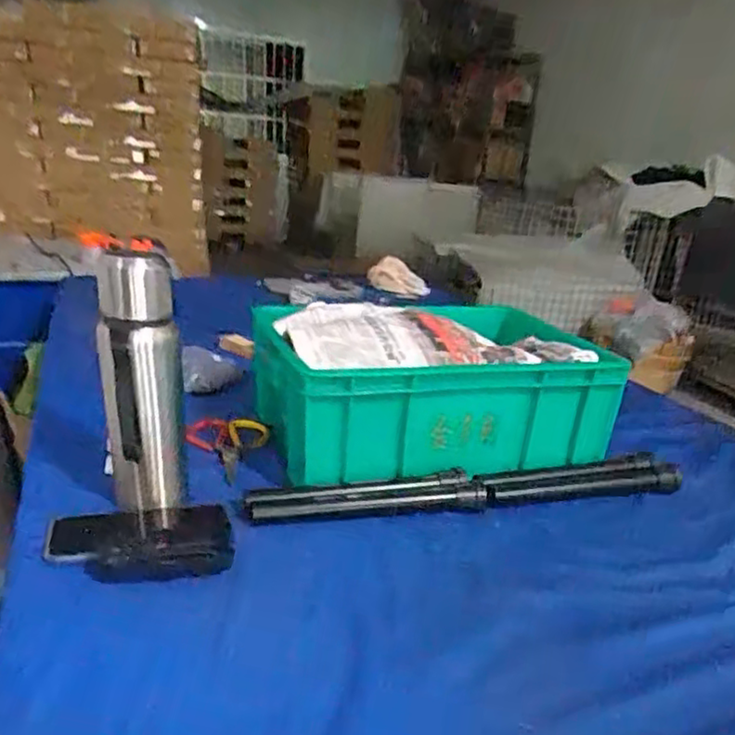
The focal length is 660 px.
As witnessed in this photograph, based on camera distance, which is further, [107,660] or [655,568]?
[655,568]

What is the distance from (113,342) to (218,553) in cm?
20.4

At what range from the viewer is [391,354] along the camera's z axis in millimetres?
759

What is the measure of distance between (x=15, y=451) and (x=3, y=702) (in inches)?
45.46

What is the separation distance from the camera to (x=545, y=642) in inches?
19.82

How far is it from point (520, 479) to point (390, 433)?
15.7 cm

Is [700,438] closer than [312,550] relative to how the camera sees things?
No

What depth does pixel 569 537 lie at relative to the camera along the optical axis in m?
0.650

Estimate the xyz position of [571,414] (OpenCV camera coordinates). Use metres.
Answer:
(0.241, 0.065, 0.782)

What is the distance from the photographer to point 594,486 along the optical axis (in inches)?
29.48

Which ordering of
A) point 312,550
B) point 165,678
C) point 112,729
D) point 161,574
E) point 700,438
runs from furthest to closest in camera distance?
point 700,438, point 312,550, point 161,574, point 165,678, point 112,729

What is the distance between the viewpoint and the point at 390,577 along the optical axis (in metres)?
0.582

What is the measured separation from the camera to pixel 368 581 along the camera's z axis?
0.577 metres

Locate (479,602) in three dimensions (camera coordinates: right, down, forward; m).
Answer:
(0.101, 0.212, 0.554)

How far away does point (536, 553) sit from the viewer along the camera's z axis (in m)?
0.624

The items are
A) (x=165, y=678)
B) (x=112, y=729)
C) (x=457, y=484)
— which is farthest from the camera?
(x=457, y=484)

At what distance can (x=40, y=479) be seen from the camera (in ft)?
4.752

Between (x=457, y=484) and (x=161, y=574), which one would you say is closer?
(x=161, y=574)

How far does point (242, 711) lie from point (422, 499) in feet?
1.026

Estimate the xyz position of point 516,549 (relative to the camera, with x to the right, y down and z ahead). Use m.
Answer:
(0.149, 0.185, 0.629)

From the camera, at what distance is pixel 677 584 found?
0.579 meters

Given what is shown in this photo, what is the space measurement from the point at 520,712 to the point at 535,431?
0.397 metres

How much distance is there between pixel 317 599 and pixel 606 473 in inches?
15.86
